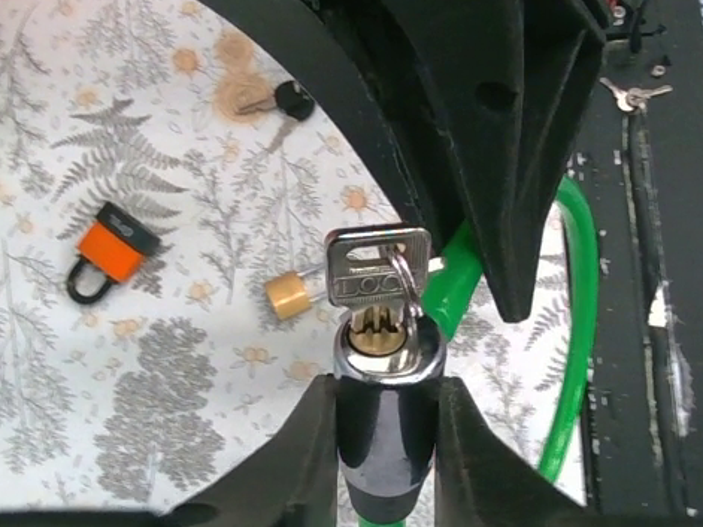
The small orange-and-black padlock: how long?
0.072 m

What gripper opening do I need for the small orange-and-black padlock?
0.043 m

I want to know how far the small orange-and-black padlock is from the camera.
0.451 m

